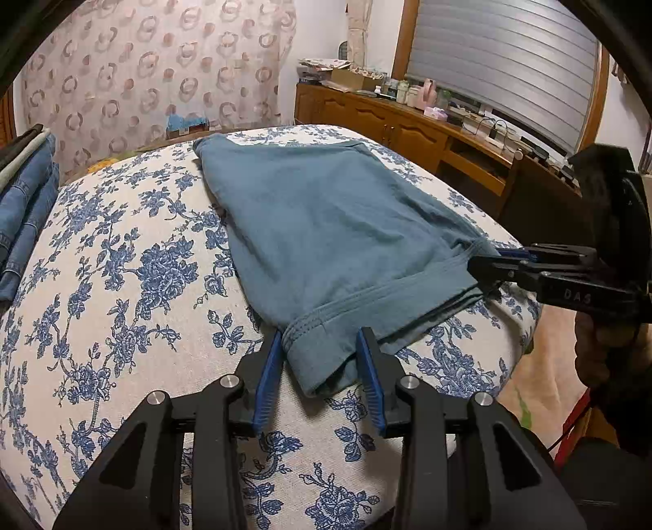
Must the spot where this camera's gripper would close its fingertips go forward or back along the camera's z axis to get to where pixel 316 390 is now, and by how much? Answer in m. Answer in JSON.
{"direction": "back", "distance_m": 0.019}

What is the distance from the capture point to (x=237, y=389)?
71mm

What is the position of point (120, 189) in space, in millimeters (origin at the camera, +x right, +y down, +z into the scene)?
(-233, -100, 215)

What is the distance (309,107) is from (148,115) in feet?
4.278

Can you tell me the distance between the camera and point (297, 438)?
9.6 centimetres

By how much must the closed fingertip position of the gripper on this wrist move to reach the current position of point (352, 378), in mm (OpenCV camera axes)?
(16, 16, -14)

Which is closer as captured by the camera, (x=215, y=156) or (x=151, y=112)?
(x=215, y=156)

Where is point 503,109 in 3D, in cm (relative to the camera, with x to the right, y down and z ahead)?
(110.8, -100.2, 96.4)

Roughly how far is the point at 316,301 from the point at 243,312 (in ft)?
0.138

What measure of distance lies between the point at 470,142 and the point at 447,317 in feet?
4.004

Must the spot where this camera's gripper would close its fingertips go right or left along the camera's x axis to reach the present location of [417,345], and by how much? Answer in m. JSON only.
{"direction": "right", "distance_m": 0.058}

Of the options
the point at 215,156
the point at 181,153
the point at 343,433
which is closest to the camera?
the point at 343,433

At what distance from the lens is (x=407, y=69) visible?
1341mm

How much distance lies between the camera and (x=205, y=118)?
1.552m

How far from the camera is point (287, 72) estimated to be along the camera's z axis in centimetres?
162.4

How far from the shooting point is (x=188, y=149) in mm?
298

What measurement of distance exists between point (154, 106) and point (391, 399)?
2.147 meters

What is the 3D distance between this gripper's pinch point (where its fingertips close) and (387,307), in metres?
0.041

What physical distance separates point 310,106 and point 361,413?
218.4cm

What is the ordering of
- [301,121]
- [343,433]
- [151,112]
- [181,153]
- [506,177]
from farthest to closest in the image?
1. [301,121]
2. [151,112]
3. [506,177]
4. [181,153]
5. [343,433]

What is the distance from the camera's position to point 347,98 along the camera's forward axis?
1.413 meters

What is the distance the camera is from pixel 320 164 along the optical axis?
0.252m

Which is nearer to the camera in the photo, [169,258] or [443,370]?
[443,370]

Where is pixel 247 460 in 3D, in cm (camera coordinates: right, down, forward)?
(-3.2, 8.1, 8.5)

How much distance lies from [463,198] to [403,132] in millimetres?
1183

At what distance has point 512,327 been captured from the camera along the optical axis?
6.03 inches
